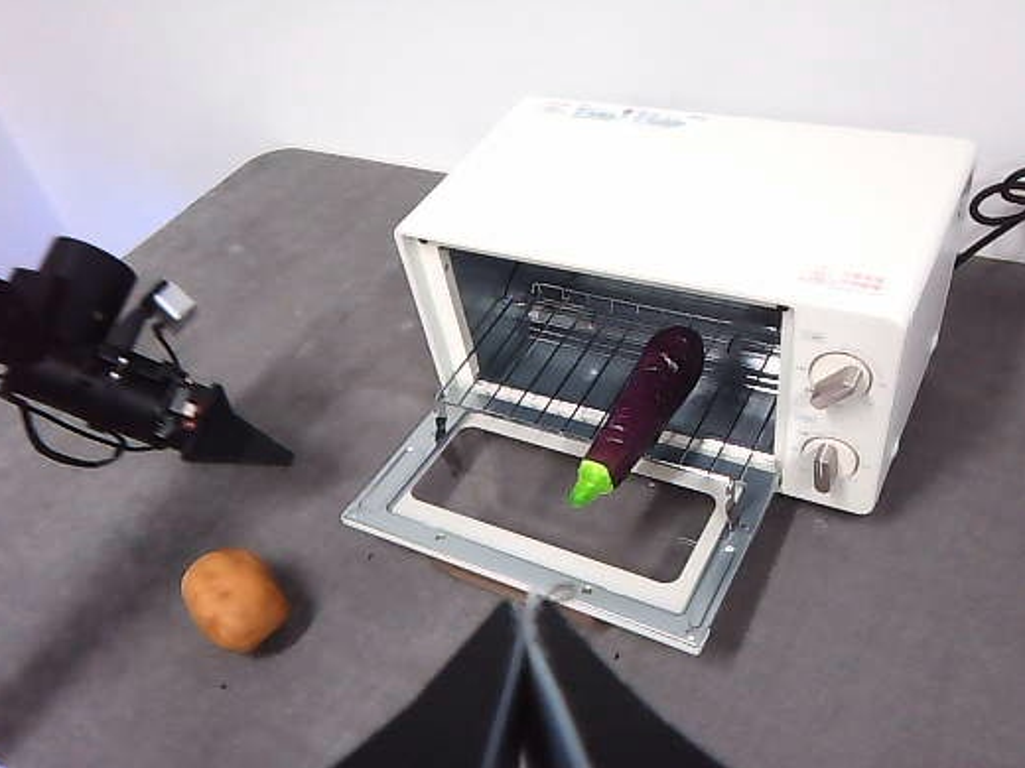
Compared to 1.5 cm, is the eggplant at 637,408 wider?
Yes
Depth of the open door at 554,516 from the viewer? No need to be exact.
Around 70 cm
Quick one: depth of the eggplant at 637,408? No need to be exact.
Around 61 cm
